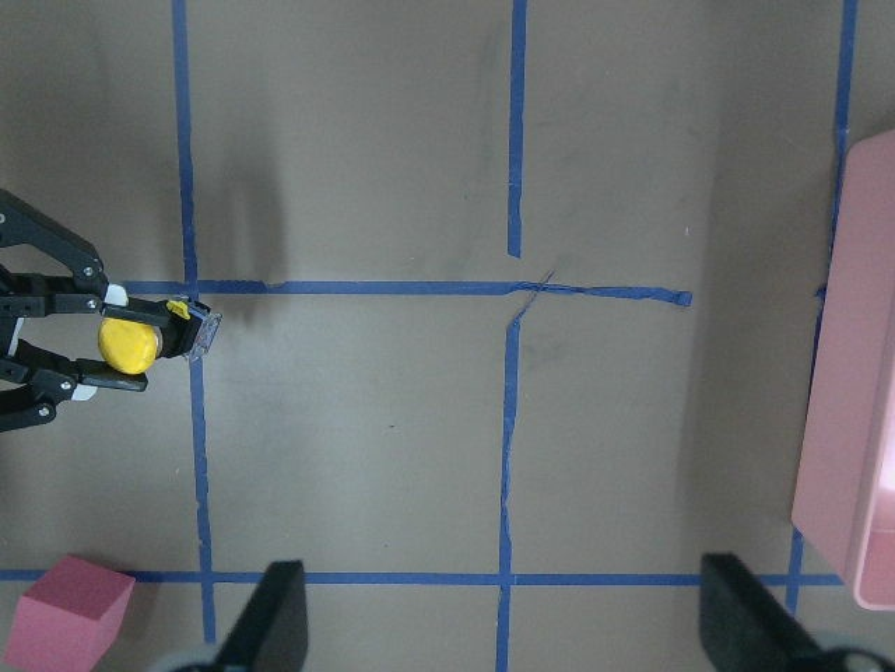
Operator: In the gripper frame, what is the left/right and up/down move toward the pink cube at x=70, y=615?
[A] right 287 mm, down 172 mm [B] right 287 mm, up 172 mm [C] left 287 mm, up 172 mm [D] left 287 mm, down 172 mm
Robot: [D]
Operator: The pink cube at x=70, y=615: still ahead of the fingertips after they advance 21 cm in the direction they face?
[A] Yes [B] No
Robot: [A]
